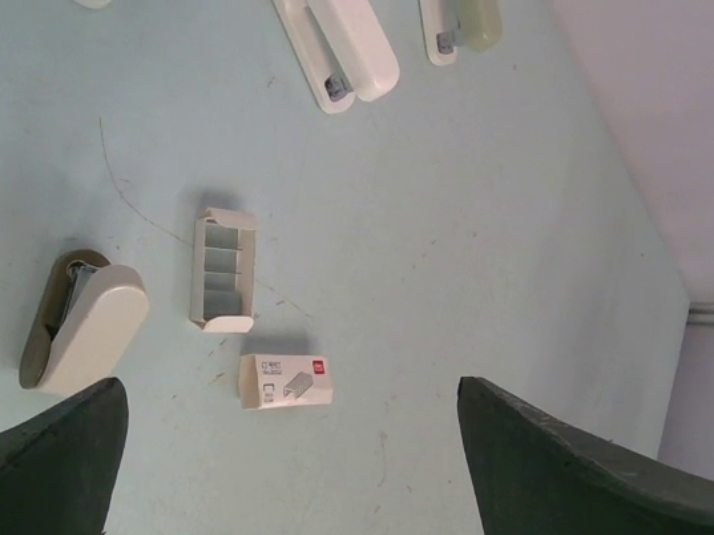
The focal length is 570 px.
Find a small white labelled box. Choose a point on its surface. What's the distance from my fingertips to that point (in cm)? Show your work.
Where the fingertips would meet: at (290, 390), depth ≈ 14.9 cm
Small white labelled box: at (283, 379), depth ≈ 32.0 cm
Ahead = object depth − fingertip depth = 32.0 − 14.9 = 17.1 cm
Right of the fingertips ≈ -0.6 cm
Down from the fingertips ≈ 1.5 cm
Total distance = √(ahead² + right² + down²) = √(17.1² + (-0.6)² + 1.5²) = 17.2 cm
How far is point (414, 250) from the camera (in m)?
0.423
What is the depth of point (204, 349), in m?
0.309
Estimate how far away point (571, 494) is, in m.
0.088
